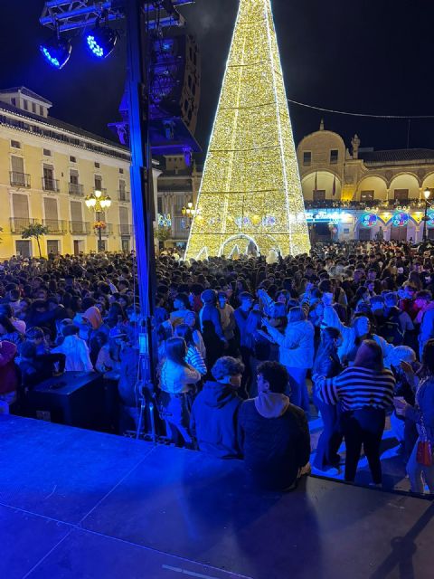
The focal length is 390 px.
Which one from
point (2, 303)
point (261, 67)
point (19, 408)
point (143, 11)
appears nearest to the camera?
point (143, 11)

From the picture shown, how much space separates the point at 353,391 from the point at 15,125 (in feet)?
91.4

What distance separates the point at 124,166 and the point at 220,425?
34.8 metres

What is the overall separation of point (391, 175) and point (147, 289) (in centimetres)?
4216

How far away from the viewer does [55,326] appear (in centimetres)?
607

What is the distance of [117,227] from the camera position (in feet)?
111

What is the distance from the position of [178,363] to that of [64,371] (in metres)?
1.69

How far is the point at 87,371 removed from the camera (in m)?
4.20

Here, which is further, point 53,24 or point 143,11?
point 53,24

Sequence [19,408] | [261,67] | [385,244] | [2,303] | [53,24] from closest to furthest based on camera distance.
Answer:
1. [19,408]
2. [53,24]
3. [2,303]
4. [261,67]
5. [385,244]

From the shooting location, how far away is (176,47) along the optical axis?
4078 mm

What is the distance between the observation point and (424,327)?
4.98 m

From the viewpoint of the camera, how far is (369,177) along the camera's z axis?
133 feet

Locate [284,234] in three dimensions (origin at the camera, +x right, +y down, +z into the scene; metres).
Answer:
(2.60, -2.12, 15.08)

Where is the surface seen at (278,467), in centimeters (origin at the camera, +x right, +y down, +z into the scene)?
(39, 111, 245)

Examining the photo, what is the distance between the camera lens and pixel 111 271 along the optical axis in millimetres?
11562

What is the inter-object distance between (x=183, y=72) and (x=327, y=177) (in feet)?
134

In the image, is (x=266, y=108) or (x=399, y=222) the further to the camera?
(x=399, y=222)

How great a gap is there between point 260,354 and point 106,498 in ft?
10.4

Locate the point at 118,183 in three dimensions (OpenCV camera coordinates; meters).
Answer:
(-8.57, -9.28, 34.06)

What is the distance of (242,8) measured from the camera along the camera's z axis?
44.4 ft

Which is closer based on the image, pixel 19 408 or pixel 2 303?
pixel 19 408

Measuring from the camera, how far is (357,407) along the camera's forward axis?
3.21m
